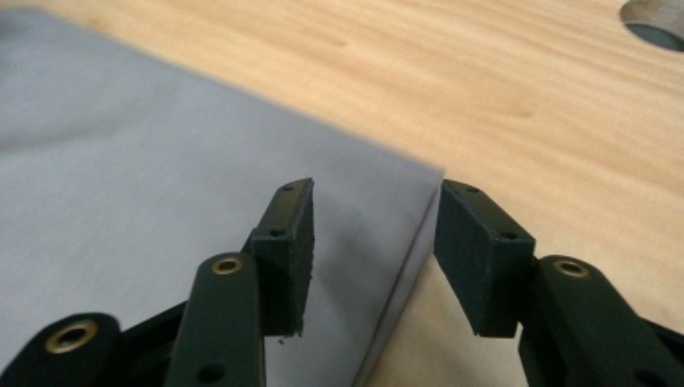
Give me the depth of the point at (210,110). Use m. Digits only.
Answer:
0.166
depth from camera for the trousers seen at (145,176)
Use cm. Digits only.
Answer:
14.8
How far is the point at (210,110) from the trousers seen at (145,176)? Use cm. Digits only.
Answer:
4.2
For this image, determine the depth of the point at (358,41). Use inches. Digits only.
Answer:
7.4
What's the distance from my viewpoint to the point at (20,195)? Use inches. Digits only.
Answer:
5.7
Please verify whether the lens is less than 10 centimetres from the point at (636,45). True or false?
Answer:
false
